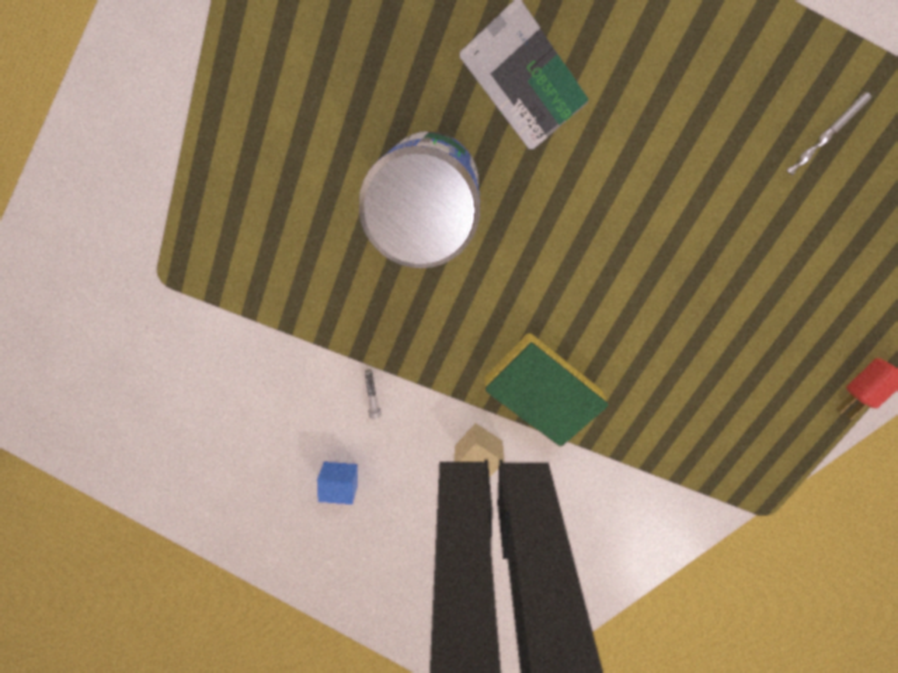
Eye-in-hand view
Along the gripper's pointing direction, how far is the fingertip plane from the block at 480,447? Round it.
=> Roughly 30cm
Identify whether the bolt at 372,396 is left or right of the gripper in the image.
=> Left
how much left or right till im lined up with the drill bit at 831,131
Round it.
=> Right: 26cm
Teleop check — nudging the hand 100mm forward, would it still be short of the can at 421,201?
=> Yes
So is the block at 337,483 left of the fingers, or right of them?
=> Left
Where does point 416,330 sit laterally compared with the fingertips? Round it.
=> Left: 4cm
